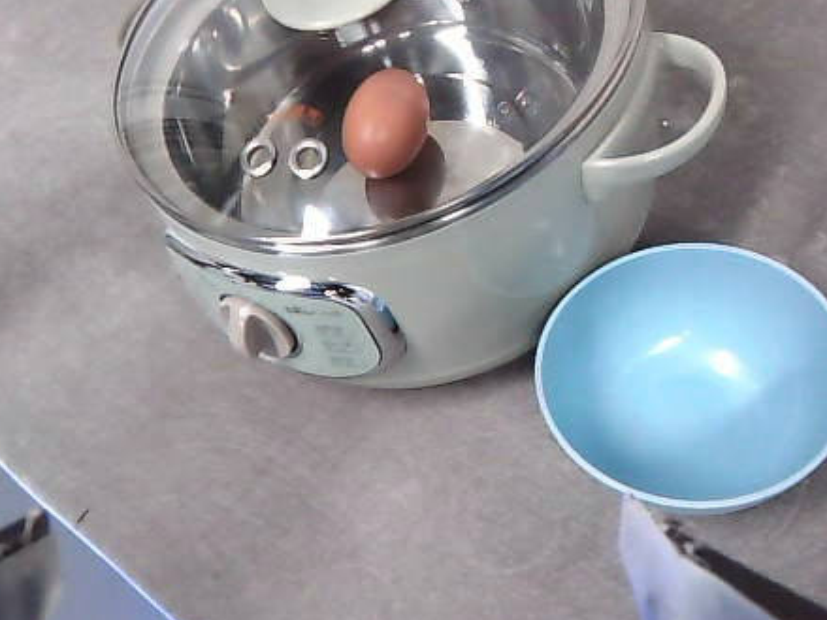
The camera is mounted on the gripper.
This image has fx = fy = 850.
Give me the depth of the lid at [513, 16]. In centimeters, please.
43.0 centimeters

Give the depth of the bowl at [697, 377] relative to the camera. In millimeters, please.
384 millimeters

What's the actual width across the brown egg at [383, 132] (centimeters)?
5.0 centimeters

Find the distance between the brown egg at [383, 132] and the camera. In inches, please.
16.3 inches

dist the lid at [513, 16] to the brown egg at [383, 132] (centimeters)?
9.2 centimeters

